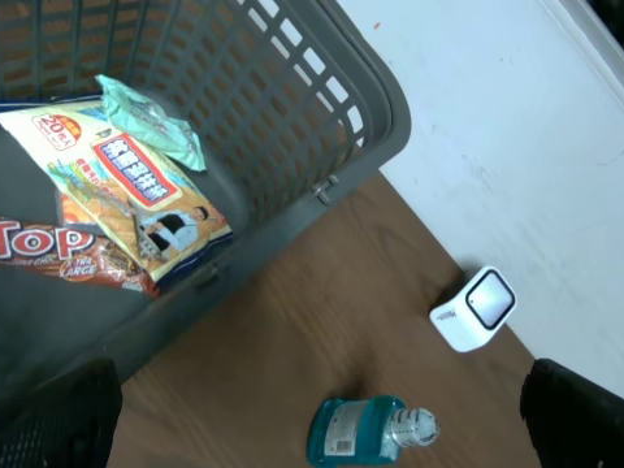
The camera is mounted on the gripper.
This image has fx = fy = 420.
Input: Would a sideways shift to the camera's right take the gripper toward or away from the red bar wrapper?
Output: away from
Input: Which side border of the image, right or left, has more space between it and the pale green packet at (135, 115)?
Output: right
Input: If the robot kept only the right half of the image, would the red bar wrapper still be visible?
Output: no
